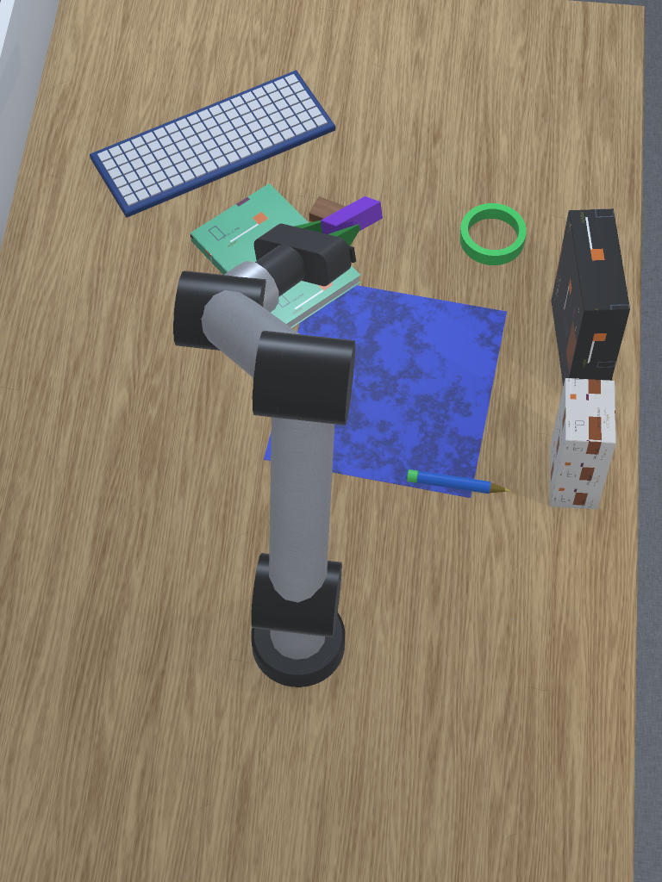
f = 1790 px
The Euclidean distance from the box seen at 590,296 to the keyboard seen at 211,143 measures 0.70m.
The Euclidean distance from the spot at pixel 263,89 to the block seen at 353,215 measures 0.55m.
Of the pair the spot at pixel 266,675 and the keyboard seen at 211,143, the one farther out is the keyboard seen at 211,143.
